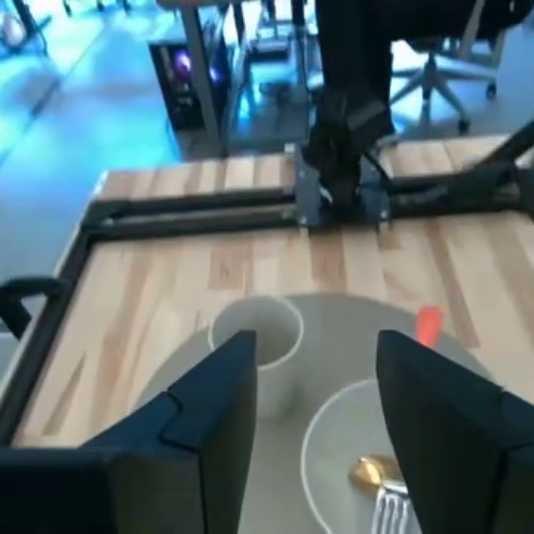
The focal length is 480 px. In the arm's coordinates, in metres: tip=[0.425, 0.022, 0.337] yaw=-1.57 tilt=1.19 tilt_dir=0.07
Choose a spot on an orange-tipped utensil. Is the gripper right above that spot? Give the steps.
Orange-tipped utensil: at (429, 321)
Going straight down, the gripper lands: below the image
Gap right in the image ≈ 0.079 m
Gap up in the image ≈ 0.208 m
Image right, in the arm's axes = (cos(yaw), sin(yaw)) = (cos(-1.57), sin(-1.57)) = (0.001, -1.000)
Image up, in the arm's axes = (-sin(yaw), cos(yaw)) = (1.000, 0.001)
Move = gap right · image right + gap up · image up = 0.079 · (0.001, -1.000) + 0.208 · (1.000, 0.001) = (0.208, -0.079) m
Goal = tip + move = (0.425, 0.022) + (0.208, -0.079) = (0.633, -0.057) m
Length of the move = √(0.208² + (-0.079)²) = 0.222 m
Lined up (within 0.02 m)? 0.222 ≥ 0.02, so no
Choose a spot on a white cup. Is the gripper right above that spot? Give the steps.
White cup: at (267, 316)
Going straight down, the gripper lands: below the image
Gap right in the image ≈ -0.065 m
Gap up in the image ≈ 0.245 m
Image right, in the arm's axes = (cos(yaw), sin(yaw)) = (cos(-1.57), sin(-1.57)) = (0.001, -1.000)
Image up, in the arm's axes = (-sin(yaw), cos(yaw)) = (1.000, 0.001)
Move = gap right · image right + gap up · image up = -0.065 · (0.001, -1.000) + 0.245 · (1.000, 0.001) = (0.245, 0.065) m
Goal = tip + move = (0.425, 0.022) + (0.245, 0.065) = (0.670, 0.087) m
Length of the move = √(0.245² + 0.065²) = 0.253 m
Lined up (within 0.02 m)? 0.253 ≥ 0.02, so no
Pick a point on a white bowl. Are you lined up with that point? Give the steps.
White bowl: at (347, 435)
Going straight down, the gripper lands: below the image
Gap right in the image ≈ -0.003 m
Gap up in the image ≈ 0.148 m
Image right, in the arm's axes = (cos(yaw), sin(yaw)) = (cos(-1.57), sin(-1.57)) = (0.001, -1.000)
Image up, in the arm's axes = (-sin(yaw), cos(yaw)) = (1.000, 0.001)
Move = gap right · image right + gap up · image up = -0.003 · (0.001, -1.000) + 0.148 · (1.000, 0.001) = (0.148, 0.003) m
Goal = tip + move = (0.425, 0.022) + (0.148, 0.003) = (0.573, 0.025) m
Length of the move = √(0.148² + 0.003²) = 0.148 m
Lined up (within 0.02 m)? 0.148 ≥ 0.02, so no
